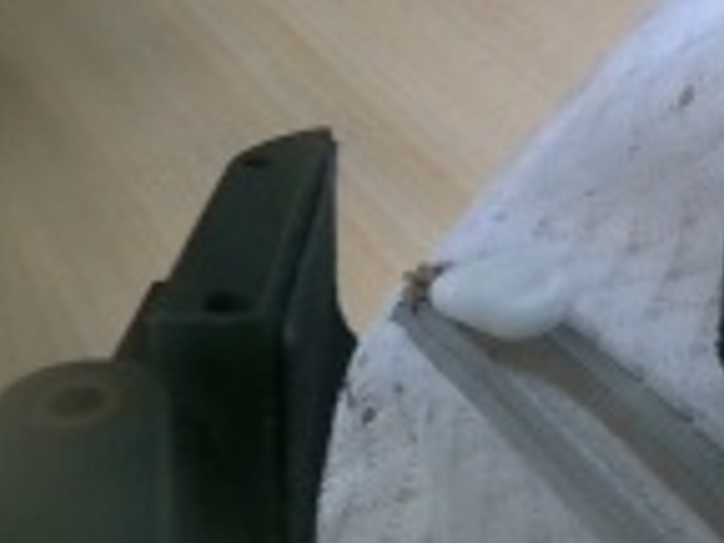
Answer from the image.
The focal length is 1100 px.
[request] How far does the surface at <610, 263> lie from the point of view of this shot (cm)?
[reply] 13.6
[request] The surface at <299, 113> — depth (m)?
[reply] 0.173
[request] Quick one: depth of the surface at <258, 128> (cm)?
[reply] 17.7
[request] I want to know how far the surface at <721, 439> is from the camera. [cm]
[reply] 12.1
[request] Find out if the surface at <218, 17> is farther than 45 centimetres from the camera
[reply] No
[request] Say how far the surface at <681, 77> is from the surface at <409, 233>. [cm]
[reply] 4.3
